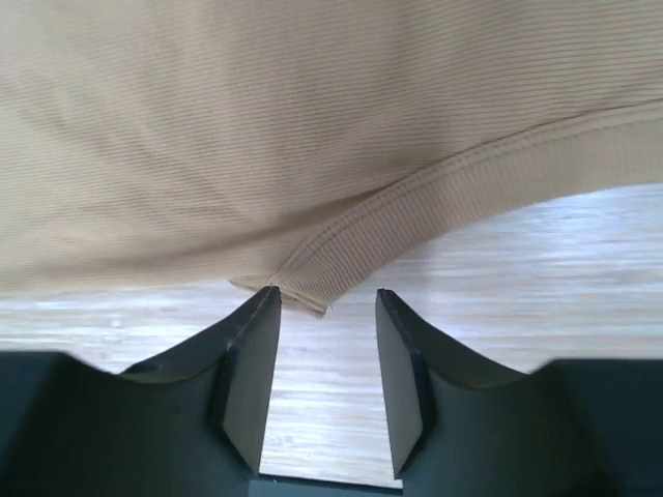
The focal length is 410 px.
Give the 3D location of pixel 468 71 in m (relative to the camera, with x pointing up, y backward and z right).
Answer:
(0.054, -0.123, 0.042)

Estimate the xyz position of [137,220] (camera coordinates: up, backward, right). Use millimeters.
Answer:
(12, -180, -87)

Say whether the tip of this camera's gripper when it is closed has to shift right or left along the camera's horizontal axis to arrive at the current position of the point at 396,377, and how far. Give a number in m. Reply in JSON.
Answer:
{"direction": "right", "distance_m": 0.018}

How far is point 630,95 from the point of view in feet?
0.383

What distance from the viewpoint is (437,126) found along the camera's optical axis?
13.2 cm

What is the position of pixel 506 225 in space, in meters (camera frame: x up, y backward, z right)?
(0.008, -0.143, 0.061)

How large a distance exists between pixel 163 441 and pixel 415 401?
4.2 centimetres

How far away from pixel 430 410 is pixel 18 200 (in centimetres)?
21.4

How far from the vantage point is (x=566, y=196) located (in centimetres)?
13.1

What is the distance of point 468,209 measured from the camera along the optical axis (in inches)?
5.46

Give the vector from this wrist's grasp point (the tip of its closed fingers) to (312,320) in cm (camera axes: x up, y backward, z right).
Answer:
(-1.4, -3.2, -0.6)

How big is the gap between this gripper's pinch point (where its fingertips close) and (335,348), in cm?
4.6

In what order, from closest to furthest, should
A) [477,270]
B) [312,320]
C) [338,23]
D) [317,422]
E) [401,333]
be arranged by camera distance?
[401,333] < [338,23] < [477,270] < [312,320] < [317,422]

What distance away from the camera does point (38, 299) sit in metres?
0.219

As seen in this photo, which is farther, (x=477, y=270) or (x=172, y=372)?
(x=477, y=270)

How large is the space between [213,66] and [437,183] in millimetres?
88

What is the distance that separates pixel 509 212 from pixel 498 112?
0.035 m

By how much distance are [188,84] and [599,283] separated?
0.540ft

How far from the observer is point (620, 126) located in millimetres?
120

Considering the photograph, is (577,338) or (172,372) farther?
(577,338)

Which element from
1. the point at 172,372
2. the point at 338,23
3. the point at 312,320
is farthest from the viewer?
the point at 312,320

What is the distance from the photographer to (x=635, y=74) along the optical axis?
0.114 meters

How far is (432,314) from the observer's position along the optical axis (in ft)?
0.545

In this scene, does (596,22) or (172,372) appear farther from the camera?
(596,22)

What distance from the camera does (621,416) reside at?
0.032m

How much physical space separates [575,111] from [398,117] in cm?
5.3

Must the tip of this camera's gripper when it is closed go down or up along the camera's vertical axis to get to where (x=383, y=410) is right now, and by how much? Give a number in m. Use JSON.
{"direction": "down", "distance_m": 0.061}
